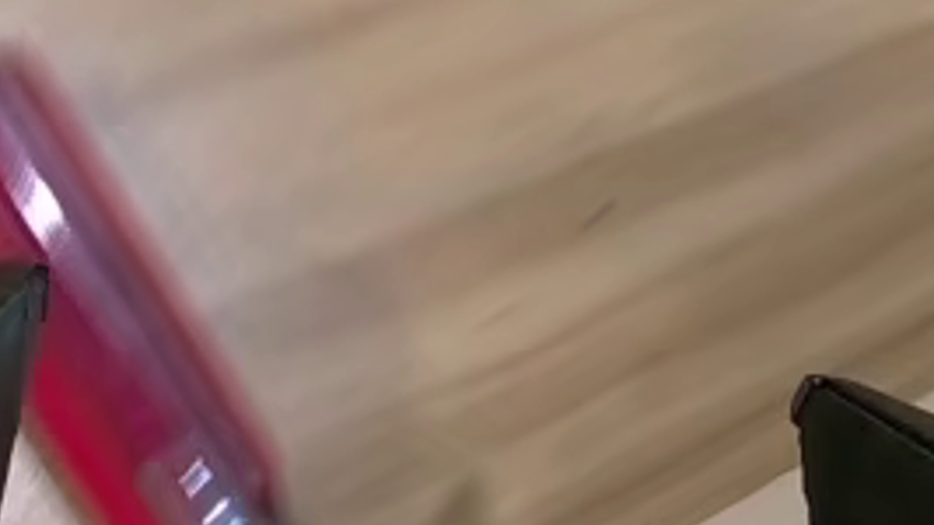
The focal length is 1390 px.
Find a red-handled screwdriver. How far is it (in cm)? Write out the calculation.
Location: (124, 397)
Edge pixels: (40, 445), (201, 339)
Size in pixels = sqrt((201 - 40)**2 + (445 - 339)**2) = 193 px
Physical size ~ 2.3 cm
Distance from the camera = focal length * physical size / size in pixels = 1390 * 2.3 / 193 = 16.6 cm
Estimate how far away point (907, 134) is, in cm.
21.9
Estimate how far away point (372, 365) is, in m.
0.19
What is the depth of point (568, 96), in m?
0.20
